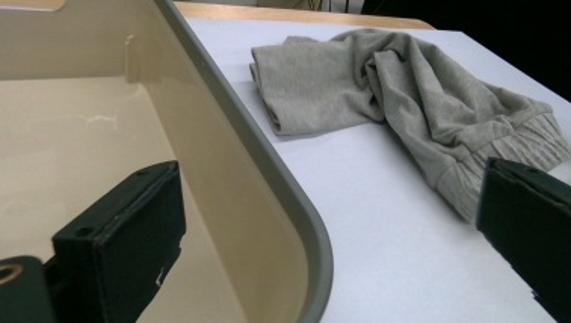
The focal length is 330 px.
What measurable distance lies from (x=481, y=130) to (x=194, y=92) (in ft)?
0.73

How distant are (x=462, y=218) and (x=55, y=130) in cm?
31.3

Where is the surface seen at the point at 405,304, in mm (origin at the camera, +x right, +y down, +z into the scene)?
(73, 87, 199)

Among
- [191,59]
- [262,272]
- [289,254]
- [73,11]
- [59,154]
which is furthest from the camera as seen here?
[73,11]

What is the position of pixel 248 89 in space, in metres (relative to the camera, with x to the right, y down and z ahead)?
(-0.036, -0.070, 0.320)

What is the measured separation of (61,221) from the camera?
0.18 m

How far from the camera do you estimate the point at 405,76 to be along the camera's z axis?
31.3 centimetres

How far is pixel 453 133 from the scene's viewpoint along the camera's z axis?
27.2 cm

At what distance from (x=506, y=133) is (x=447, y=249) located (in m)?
0.10

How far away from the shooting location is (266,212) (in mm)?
135

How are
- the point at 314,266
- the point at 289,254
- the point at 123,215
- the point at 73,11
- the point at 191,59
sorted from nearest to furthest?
the point at 123,215
the point at 314,266
the point at 289,254
the point at 191,59
the point at 73,11

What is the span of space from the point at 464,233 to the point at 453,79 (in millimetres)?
147

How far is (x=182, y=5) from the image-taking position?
466 mm

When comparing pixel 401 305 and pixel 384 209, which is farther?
pixel 384 209

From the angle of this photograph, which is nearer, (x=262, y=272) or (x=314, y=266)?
(x=314, y=266)

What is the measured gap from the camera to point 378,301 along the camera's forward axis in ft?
0.64

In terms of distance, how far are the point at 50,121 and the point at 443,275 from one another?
0.29m

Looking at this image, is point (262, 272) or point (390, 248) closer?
point (262, 272)

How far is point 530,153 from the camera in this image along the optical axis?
0.784 ft

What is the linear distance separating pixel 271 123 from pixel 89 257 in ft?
0.79

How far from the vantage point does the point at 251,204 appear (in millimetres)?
145

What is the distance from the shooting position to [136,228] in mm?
69

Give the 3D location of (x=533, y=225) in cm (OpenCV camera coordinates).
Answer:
(5.6, 1.5, 7.2)
